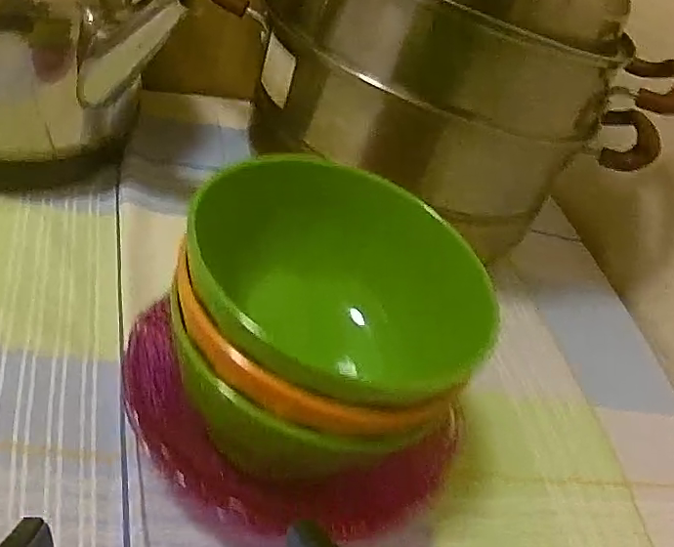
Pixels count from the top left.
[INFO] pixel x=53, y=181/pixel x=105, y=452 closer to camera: Pixel x=105, y=452
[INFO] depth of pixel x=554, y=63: 46.5 centimeters
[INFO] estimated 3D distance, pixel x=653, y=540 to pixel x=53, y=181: 51.2 centimeters
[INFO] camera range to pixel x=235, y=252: 36.3 centimeters
